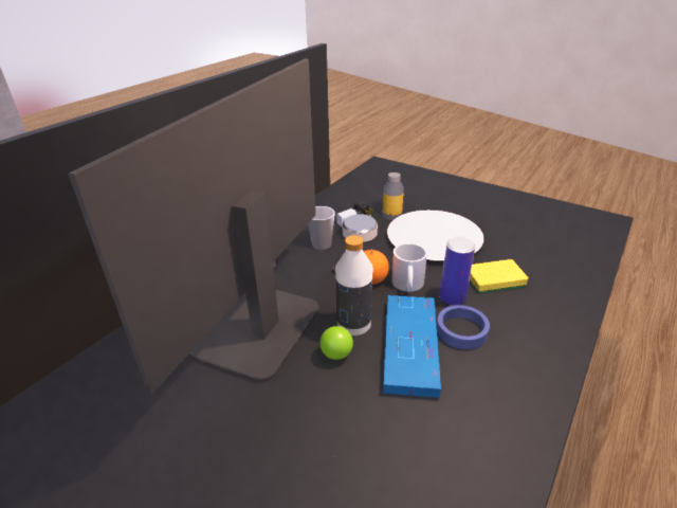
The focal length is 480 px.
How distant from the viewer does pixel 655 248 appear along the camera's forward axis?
8.173 feet

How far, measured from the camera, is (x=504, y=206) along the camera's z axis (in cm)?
127.8

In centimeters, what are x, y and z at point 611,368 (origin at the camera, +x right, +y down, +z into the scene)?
(104.5, 43.8, 182.1)

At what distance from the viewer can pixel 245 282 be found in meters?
0.799

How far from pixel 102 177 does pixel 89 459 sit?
43.5cm

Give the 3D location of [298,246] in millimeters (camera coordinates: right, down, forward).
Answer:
(-94, -19, 1135)

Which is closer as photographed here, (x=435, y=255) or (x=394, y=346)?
(x=394, y=346)

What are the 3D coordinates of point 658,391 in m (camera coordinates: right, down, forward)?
(1.162, 0.498, 1.731)

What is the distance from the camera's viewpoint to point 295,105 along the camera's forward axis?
2.766 ft

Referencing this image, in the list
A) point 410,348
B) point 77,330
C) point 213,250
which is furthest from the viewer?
point 77,330

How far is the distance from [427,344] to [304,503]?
0.333 meters

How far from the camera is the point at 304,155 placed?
3.006 ft

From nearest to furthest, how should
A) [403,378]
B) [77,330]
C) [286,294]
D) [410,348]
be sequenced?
[403,378], [410,348], [286,294], [77,330]

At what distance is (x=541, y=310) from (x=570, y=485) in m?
0.840

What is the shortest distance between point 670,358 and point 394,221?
4.669ft

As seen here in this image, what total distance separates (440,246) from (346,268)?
0.384 meters

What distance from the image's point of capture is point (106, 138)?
972mm

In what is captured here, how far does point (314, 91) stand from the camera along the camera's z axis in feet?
4.952

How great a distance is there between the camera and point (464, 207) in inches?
50.26

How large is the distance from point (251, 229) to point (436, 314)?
1.337 ft

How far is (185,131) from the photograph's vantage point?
1.944 ft

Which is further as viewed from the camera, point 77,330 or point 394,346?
point 77,330
